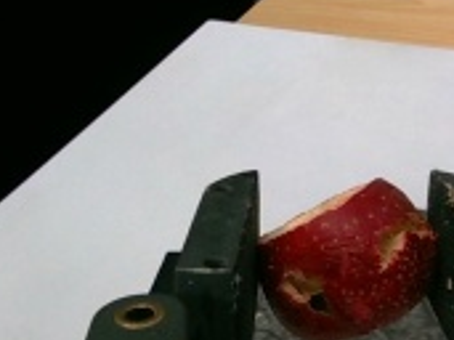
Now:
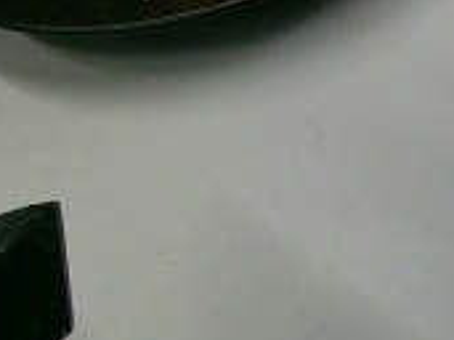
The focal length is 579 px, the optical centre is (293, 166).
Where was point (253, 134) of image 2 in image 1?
out of view
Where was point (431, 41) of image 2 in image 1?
out of view
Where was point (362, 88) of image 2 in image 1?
out of view
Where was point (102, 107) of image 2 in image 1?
out of view
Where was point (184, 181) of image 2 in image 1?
out of view
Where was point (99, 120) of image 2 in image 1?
out of view
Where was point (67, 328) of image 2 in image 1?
on the gripper
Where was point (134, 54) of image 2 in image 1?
out of view
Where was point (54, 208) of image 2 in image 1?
on the gripper
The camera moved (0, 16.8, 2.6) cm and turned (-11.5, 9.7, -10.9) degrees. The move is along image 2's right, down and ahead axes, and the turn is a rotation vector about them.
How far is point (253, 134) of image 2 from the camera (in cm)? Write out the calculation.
Match in image 1: out of view, so can't triangulate
Estimated depth ≈ 16.2 cm
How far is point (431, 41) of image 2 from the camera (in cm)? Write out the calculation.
Match in image 1: out of view, so can't triangulate
Estimated depth ≈ 17.3 cm
